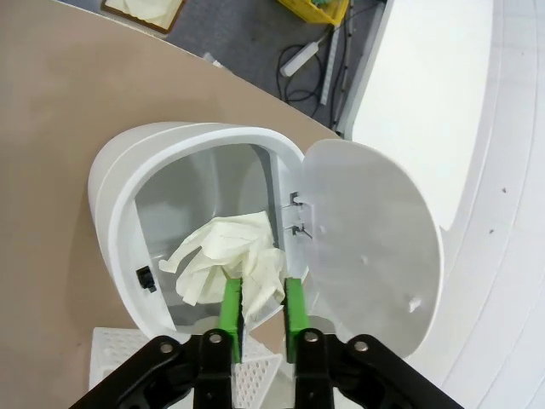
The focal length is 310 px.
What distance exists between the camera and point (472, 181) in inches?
43.52

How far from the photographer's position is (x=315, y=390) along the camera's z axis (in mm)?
75

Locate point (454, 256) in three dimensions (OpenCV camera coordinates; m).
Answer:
(0.744, 0.179, 1.109)

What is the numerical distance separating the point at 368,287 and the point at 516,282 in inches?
45.18

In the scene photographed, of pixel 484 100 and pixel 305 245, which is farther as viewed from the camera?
pixel 484 100

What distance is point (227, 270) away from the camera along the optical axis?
13.5cm

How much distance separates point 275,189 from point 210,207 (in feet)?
0.399

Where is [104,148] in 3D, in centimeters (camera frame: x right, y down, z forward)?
(-13.6, -5.1, 22.1)

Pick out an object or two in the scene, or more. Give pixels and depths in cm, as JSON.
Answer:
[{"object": "crumpled paper", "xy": [226, 250], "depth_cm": 13.1}, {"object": "hinged lid", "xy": [366, 231], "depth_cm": 14.2}]

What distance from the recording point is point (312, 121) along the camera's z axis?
0.361 metres

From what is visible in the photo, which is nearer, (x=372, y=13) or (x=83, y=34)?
(x=83, y=34)

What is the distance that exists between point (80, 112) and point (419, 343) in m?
0.277

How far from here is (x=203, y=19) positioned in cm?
104.8

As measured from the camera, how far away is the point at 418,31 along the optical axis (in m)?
0.476

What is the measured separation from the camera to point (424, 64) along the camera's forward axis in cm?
51.0

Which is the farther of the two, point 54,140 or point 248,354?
point 248,354

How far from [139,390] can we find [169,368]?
0.012 m

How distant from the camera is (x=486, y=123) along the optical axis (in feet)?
3.538
